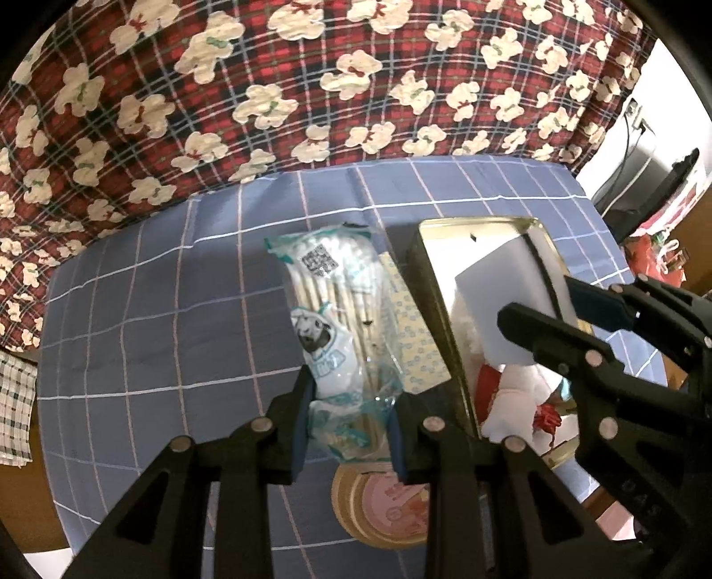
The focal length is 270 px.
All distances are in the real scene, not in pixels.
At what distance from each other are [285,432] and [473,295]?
103 mm

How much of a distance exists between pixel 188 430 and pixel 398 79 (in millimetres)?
485

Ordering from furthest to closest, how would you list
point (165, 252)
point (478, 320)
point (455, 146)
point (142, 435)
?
1. point (455, 146)
2. point (165, 252)
3. point (142, 435)
4. point (478, 320)

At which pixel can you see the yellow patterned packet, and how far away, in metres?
(412, 343), 0.216 metres

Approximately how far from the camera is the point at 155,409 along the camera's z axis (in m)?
0.231

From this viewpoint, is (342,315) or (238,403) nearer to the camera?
(342,315)

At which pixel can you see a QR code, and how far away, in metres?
(318, 261), 0.101 metres

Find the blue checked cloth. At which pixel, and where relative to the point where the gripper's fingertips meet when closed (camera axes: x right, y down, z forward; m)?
(147, 320), offset (-0.251, -0.014, 0.141)

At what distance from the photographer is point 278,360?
263 mm

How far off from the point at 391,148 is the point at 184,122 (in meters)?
0.309

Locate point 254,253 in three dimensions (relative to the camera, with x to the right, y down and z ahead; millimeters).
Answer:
(-114, -62, 313)

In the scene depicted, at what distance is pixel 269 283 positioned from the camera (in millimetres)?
297

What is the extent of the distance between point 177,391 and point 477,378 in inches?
12.44

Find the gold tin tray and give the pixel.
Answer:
[544, 233]

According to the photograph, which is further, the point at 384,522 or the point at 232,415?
the point at 232,415

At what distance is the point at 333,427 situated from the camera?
9.0cm

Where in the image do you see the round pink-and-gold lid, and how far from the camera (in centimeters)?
(386, 507), 16.4 centimeters

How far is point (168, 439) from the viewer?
0.220 meters

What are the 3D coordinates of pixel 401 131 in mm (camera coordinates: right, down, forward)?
(82, -268, 354)

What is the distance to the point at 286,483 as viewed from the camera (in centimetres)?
6.6

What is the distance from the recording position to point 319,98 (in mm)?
263

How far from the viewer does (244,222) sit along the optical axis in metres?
0.331
